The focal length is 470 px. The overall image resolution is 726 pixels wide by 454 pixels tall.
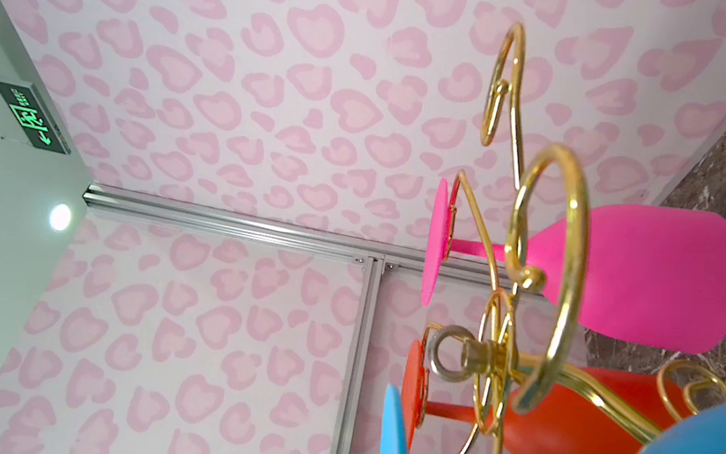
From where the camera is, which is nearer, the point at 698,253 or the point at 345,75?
the point at 698,253

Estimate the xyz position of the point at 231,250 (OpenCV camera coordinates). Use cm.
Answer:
(-24.6, 4.3, 91.2)

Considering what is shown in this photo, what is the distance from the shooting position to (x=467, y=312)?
0.868m

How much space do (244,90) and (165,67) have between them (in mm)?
113

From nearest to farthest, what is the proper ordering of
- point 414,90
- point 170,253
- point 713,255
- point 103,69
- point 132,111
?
1. point 713,255
2. point 414,90
3. point 103,69
4. point 132,111
5. point 170,253

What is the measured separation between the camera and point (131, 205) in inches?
36.15

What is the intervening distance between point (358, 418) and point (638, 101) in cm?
59.6

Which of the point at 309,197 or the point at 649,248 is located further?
the point at 309,197

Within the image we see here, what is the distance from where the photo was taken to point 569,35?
1.708 ft

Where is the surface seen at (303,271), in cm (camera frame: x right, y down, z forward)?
(-10.8, 8.0, 89.7)

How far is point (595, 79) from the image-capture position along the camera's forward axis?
1.812 feet

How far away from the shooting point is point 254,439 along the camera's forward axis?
740 mm

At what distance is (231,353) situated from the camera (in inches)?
31.83

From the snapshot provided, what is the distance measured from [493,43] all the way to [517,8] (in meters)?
0.047

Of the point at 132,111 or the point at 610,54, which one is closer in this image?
the point at 610,54

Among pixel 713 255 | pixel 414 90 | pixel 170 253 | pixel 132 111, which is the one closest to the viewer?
pixel 713 255

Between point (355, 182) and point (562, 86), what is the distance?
35.6 centimetres

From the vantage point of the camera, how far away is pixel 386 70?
2.023ft

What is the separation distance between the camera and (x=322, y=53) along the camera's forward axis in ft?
2.037

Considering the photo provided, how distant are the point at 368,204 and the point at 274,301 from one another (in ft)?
0.780

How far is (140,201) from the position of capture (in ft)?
3.026

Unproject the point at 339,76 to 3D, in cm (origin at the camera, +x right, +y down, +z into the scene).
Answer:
(-2.9, -19.0, 64.2)

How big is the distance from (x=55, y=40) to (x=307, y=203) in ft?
1.388
